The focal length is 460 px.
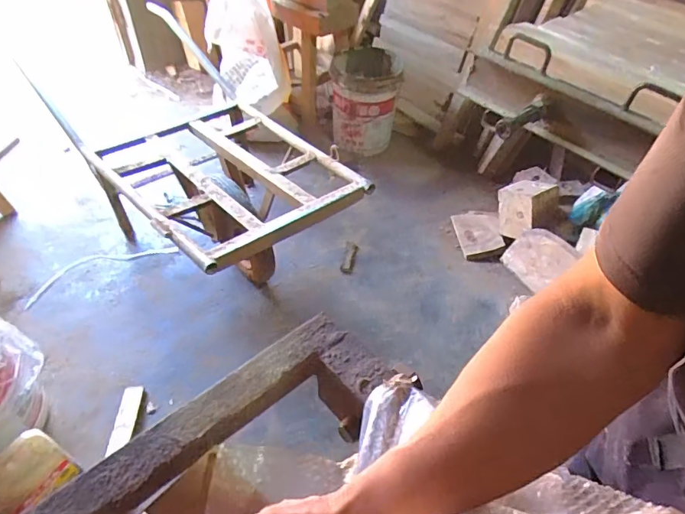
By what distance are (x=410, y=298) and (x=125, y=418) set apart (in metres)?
0.940

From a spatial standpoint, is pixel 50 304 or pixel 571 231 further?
pixel 571 231

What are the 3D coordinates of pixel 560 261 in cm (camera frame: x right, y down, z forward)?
(72.5, 1.4, 150.8)

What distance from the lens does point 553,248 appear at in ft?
4.973

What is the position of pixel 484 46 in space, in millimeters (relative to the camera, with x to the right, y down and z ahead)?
(590, -874, 1884)

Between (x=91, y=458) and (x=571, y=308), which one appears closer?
(x=571, y=308)

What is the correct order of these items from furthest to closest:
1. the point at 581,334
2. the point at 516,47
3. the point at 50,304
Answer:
the point at 50,304
the point at 516,47
the point at 581,334

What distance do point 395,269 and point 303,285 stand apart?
0.352 meters

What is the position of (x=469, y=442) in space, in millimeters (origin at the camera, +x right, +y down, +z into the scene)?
(91, 132, 324)

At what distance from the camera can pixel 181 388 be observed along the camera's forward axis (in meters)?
1.350

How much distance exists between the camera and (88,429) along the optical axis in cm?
127.1

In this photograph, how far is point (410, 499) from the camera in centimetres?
33.4

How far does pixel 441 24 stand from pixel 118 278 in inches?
62.49

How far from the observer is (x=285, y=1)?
189.9cm

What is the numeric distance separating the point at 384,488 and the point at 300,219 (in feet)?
2.681

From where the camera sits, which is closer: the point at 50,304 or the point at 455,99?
the point at 50,304

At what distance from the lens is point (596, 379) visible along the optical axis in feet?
0.991

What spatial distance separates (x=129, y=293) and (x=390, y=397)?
4.188 feet

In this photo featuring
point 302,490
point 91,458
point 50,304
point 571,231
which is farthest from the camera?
point 571,231

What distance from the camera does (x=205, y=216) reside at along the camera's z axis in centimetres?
132.8

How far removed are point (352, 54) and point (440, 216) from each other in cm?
70.1

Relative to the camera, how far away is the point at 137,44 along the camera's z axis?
229.4cm

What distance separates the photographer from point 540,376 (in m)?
0.309
